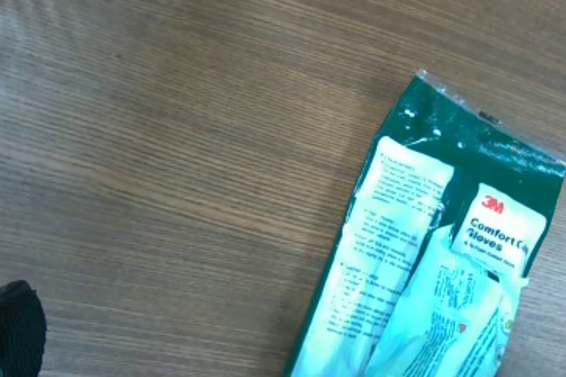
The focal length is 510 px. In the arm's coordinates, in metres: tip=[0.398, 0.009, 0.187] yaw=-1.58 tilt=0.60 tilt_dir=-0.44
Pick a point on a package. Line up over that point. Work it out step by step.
Package: pixel (404, 333)
Where the gripper would land: (233, 215)
Gap right in the picture ≈ 0.096 m
Gap up in the picture ≈ -0.066 m
Picture right, in the arm's axes = (cos(yaw), sin(yaw)) = (cos(-1.58), sin(-1.58)) = (-0.009, -1.000)
Picture up, in the arm's axes = (-sin(yaw), cos(yaw)) = (1.000, -0.009)
Move = gap right × picture right + gap up × picture up = 0.096 × (-0.009, -1.000) + (-0.066) × (1.000, -0.009) = (-0.067, -0.095) m
New position = tip + move = (0.398, 0.009) + (-0.067, -0.095) = (0.331, -0.086) m
Distance to move = √((-0.067)² + (-0.095)²) = 0.116 m
Lined up to begin with (within 0.02 m)? 0.116 ≥ 0.02, so no
